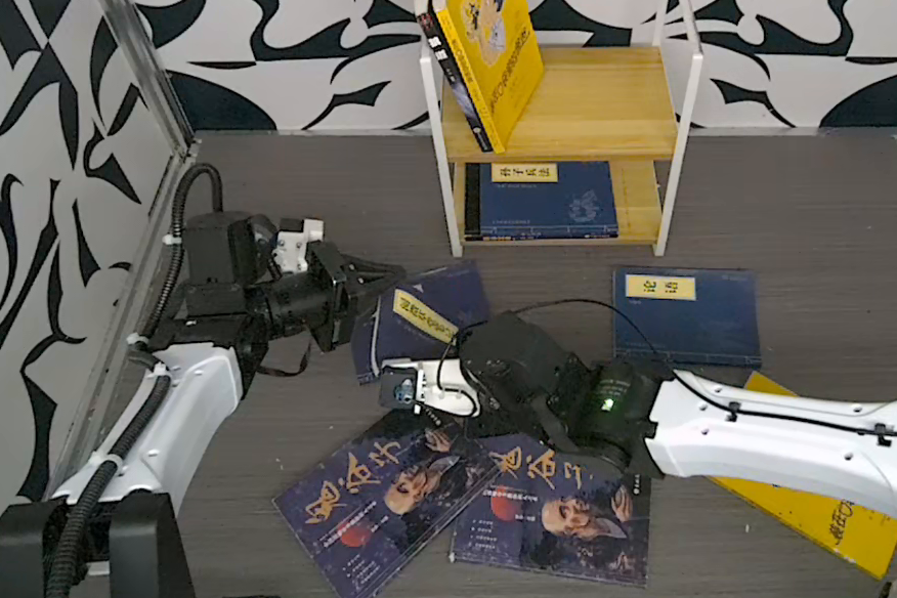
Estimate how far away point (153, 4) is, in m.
1.102
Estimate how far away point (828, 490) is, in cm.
50.6
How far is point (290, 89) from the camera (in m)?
1.220
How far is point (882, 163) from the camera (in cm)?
124.7
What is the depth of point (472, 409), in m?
0.672
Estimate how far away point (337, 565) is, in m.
0.813
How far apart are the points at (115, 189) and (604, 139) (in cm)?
69.7
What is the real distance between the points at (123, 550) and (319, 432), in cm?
50.3
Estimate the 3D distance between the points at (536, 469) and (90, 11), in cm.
84.5
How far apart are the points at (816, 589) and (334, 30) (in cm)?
94.7
